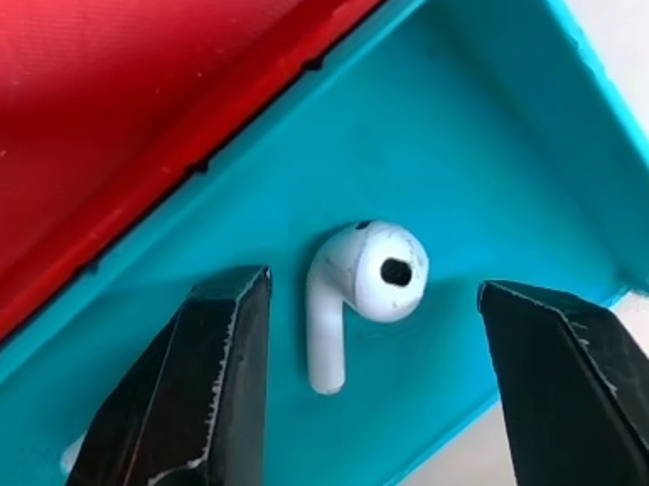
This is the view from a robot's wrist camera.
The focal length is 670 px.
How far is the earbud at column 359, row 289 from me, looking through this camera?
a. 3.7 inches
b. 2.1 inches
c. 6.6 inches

a. 3.7 inches

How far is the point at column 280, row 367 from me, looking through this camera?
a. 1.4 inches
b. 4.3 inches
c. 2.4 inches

b. 4.3 inches

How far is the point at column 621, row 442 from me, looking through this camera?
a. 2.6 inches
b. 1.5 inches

a. 2.6 inches

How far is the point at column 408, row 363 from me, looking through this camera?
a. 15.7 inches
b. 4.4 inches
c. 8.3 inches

b. 4.4 inches

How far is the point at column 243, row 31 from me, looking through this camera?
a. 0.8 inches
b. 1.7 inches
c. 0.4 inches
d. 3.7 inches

d. 3.7 inches

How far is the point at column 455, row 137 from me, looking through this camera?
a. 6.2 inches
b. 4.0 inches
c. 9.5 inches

b. 4.0 inches

